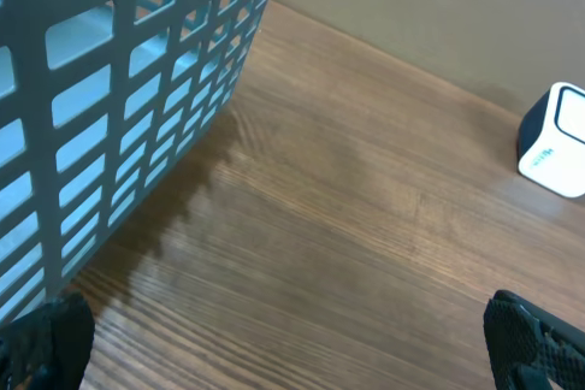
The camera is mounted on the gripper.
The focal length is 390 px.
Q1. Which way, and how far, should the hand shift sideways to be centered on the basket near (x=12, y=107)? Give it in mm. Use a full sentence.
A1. The left-right offset of the basket near (x=12, y=107) with respect to the end effector is 71 millimeters to the left.

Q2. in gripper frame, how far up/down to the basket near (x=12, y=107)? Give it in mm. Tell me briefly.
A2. It's 44 millimeters up.

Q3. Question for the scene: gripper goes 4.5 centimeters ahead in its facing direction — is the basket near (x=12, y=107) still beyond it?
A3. No

